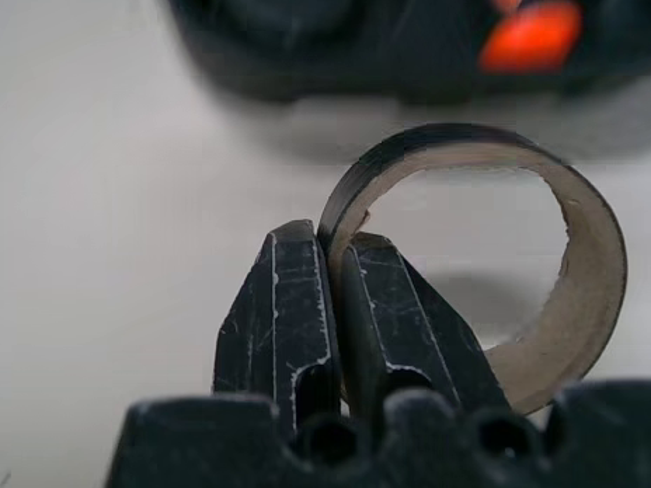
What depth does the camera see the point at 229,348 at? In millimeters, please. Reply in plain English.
It's 69 mm away.
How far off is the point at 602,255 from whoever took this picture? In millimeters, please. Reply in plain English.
Its depth is about 97 mm.
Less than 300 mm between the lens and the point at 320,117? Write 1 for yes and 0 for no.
1
